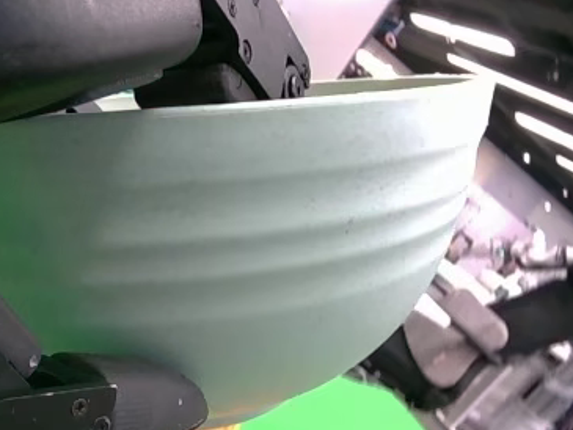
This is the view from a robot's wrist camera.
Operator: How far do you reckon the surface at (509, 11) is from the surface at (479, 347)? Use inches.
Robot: The distance is about 162.1 inches.
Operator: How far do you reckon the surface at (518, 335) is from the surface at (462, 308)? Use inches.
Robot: The distance is about 8.5 inches.
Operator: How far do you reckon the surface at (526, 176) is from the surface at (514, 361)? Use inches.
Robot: The distance is about 167.0 inches.
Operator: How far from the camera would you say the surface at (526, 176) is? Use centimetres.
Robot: Approximately 592.2 centimetres.
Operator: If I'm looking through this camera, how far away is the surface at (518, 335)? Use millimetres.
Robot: It's about 2009 millimetres away.
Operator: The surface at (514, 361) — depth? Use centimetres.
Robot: Estimated at 203.0 centimetres.
